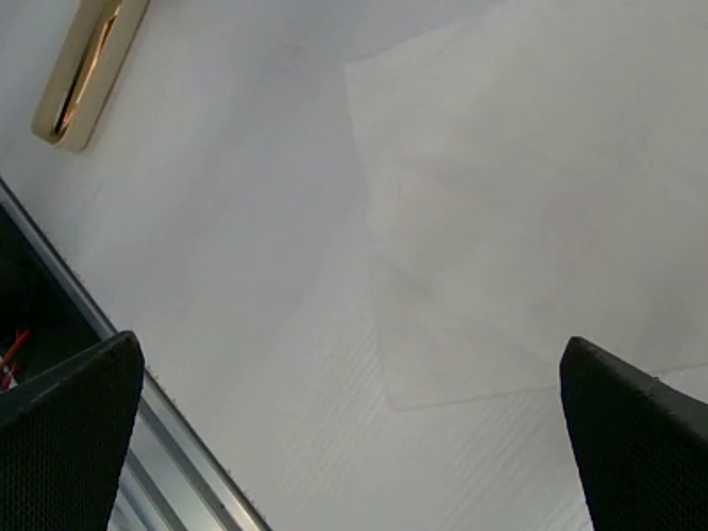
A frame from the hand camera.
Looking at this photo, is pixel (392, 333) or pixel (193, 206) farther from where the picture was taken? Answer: Pixel (193, 206)
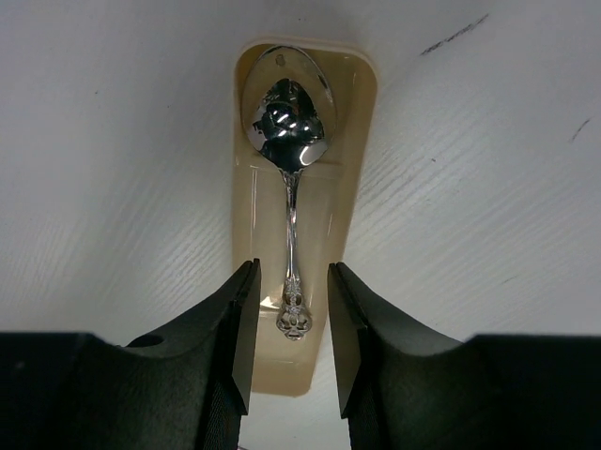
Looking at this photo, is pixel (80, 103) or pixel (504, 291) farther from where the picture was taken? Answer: Pixel (504, 291)
